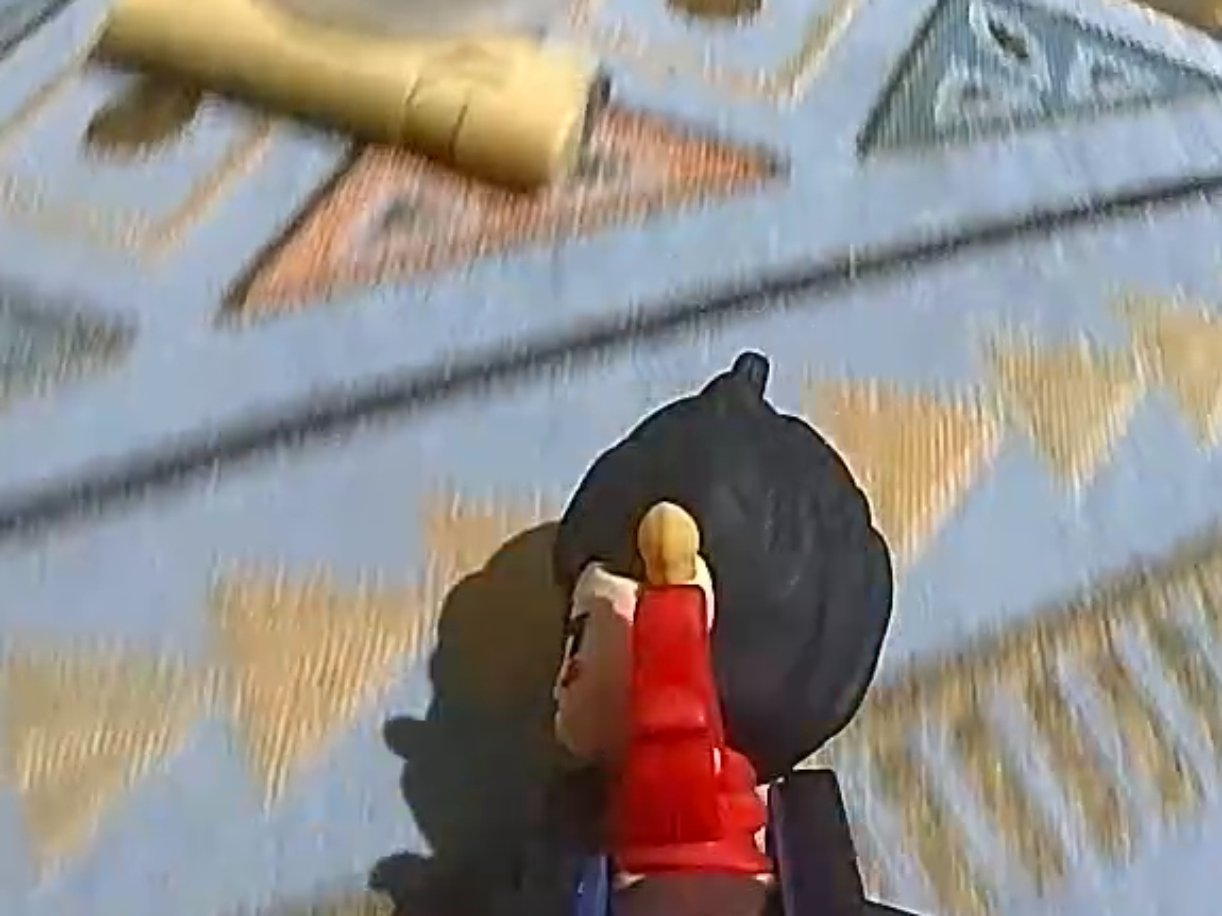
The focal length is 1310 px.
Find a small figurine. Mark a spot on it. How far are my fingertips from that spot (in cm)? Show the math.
Where the fingertips would meet: at (679, 815), depth ~ 13.1 cm
Small figurine: at (725, 574), depth ~ 11.2 cm
Forward = object depth - fingertip depth = 11.2 - 13.1 = -1.9 cm
Right of the fingertips ~ 0.4 cm
Down from the fingertips ~ -2.6 cm
Distance = sqrt(forward**2 + right**2 + down**2) = sqrt((-1.9)**2 + 0.4**2 + (-2.6)**2) = 3.2 cm
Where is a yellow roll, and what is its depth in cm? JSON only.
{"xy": [489, 105], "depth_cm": 17.7}
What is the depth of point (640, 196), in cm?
18.7
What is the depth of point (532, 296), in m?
0.174
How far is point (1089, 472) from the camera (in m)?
0.170
